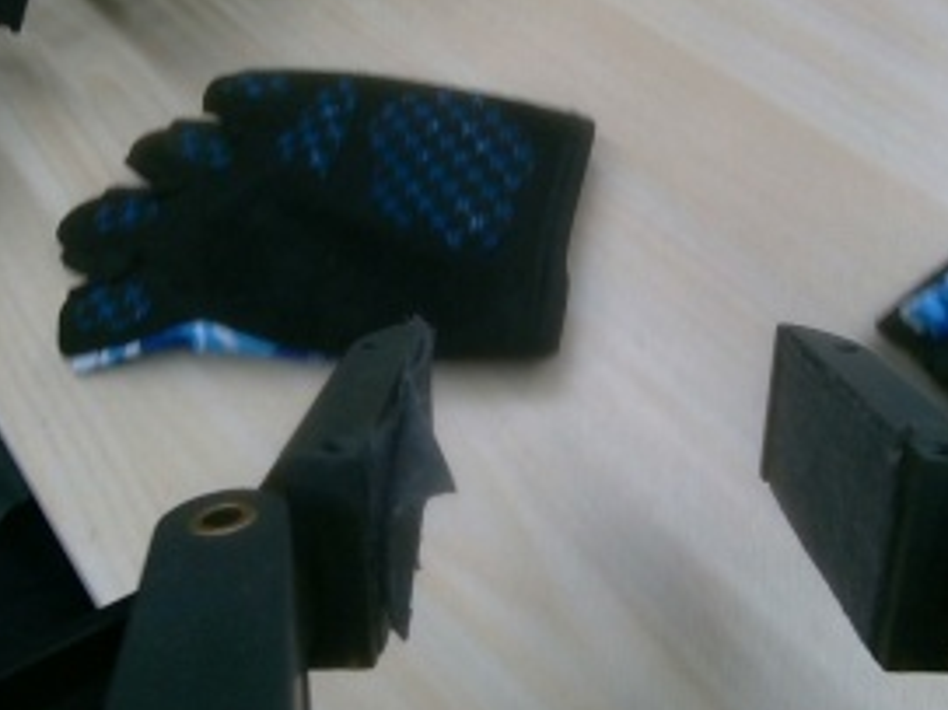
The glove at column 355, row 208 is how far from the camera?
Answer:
17.5 cm.
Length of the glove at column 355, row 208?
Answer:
12.6 cm.
